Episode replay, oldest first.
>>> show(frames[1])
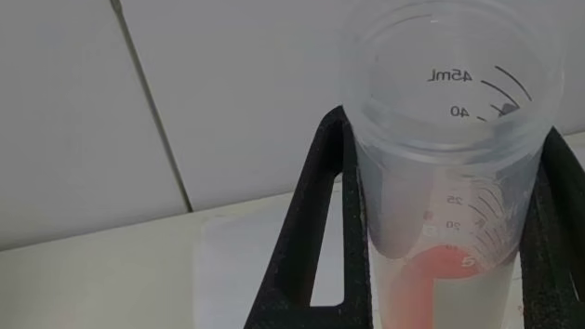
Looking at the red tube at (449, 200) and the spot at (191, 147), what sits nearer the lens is the red tube at (449, 200).
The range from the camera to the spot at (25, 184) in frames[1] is 41 cm.
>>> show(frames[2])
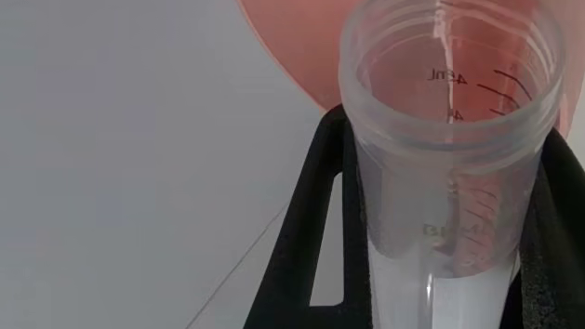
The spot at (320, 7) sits 28 cm from the camera.
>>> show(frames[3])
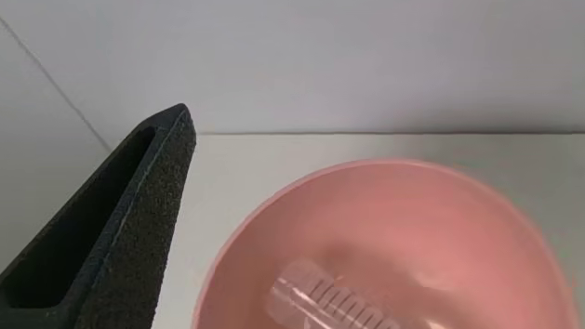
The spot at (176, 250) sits 35 cm from the camera.
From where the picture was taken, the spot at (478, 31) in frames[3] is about 28 cm away.
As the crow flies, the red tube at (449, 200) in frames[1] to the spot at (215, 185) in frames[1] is 34 cm.
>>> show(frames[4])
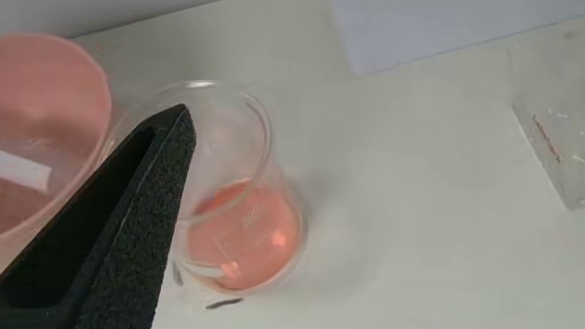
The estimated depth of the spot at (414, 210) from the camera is 38 cm.
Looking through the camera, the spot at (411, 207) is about 38 cm away.
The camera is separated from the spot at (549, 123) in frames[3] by 34 cm.
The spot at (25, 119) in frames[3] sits 38 cm from the camera.
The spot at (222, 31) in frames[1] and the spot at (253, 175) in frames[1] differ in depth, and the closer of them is the spot at (222, 31) in frames[1].
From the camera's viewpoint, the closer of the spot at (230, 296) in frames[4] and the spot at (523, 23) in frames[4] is the spot at (230, 296) in frames[4].
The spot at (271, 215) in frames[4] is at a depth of 37 cm.
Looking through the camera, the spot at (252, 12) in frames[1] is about 35 cm away.
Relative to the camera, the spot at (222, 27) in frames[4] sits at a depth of 48 cm.
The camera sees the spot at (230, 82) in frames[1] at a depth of 38 cm.
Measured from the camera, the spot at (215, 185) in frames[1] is 43 cm away.
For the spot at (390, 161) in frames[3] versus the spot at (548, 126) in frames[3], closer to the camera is the spot at (390, 161) in frames[3].
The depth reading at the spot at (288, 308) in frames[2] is 8 cm.
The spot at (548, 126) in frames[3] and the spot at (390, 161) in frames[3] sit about 13 cm from each other.
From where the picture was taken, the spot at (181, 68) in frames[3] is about 33 cm away.
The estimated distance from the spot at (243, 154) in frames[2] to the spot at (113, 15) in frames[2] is 13 cm.
